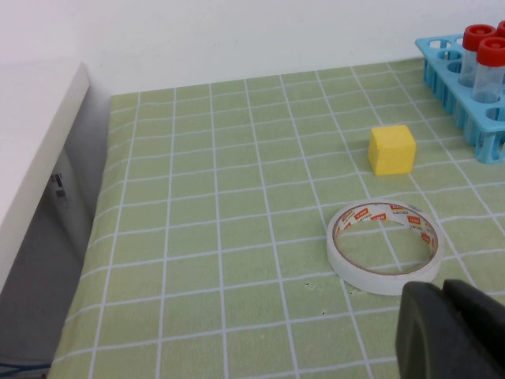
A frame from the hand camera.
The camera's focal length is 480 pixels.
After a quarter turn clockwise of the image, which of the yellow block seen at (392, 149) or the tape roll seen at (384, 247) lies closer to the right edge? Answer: the yellow block
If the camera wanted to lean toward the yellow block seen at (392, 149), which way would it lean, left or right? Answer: right
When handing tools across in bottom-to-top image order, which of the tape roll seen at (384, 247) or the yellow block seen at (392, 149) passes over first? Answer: the tape roll
